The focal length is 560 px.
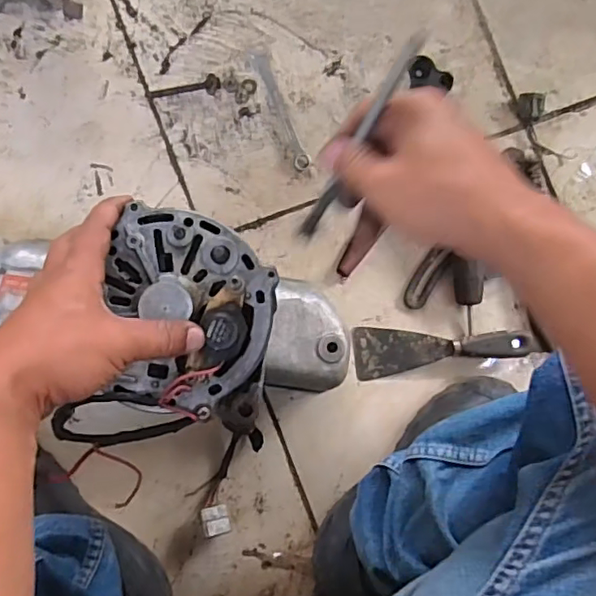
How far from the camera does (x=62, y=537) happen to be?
1.576ft

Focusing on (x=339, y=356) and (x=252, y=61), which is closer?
(x=339, y=356)

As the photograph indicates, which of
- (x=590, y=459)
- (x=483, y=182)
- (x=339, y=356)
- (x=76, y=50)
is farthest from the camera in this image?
(x=76, y=50)

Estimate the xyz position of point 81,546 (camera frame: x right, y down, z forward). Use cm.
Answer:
(-18.6, 21.4, 48.5)

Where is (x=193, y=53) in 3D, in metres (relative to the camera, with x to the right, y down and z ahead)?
(-0.116, -0.271, 0.627)

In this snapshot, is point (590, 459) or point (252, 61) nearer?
point (590, 459)

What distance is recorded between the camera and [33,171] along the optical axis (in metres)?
0.60

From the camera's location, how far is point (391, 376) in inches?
25.09

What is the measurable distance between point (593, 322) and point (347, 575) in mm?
397

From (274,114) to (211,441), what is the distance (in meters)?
0.37

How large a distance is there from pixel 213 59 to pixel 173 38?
0.163ft

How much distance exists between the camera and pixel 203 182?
625 mm

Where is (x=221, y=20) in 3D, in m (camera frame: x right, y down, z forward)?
(-0.086, -0.311, 0.633)

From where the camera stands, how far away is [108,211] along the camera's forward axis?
36.7 cm

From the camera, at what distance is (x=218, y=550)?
604 mm

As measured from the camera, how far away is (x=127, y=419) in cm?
61.9

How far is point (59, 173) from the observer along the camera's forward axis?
0.60 m

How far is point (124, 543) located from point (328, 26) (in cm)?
59.5

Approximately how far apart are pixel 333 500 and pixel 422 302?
0.795ft

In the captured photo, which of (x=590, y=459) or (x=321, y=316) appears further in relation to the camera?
(x=321, y=316)

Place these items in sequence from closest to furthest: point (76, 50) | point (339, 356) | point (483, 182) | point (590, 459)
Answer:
1. point (483, 182)
2. point (590, 459)
3. point (339, 356)
4. point (76, 50)

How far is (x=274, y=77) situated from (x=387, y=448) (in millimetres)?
436

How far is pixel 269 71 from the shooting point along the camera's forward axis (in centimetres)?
63.3
